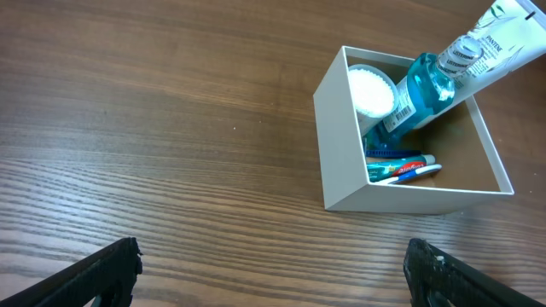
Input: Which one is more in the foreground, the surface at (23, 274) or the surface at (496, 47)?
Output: The surface at (23, 274) sits closer.
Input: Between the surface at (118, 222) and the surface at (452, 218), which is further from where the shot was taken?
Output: the surface at (452, 218)
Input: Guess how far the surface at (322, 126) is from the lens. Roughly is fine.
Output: 39cm, roughly.
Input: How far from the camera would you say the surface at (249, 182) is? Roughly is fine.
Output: It's 35cm away.
